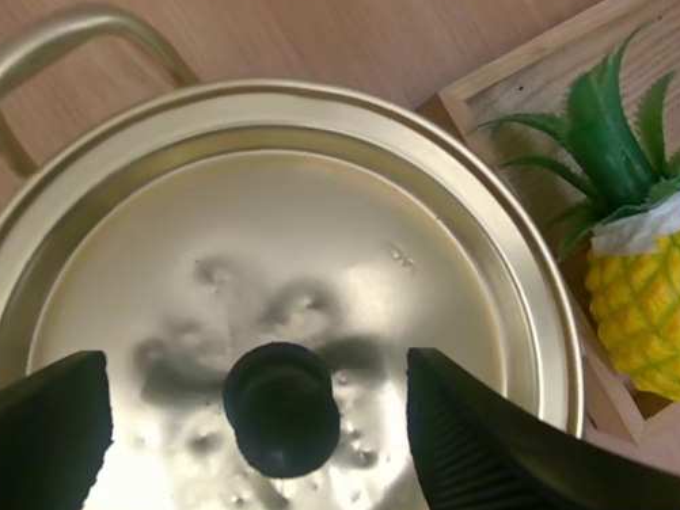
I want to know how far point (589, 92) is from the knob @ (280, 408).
13.8 centimeters or so.
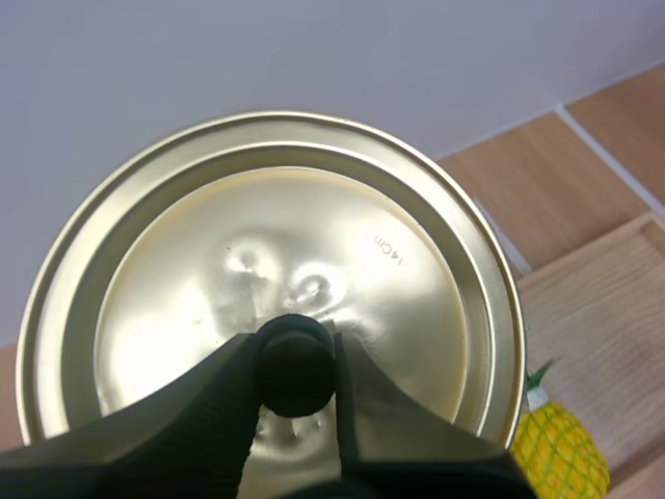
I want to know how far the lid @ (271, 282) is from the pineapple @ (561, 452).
21.9 centimeters or so.
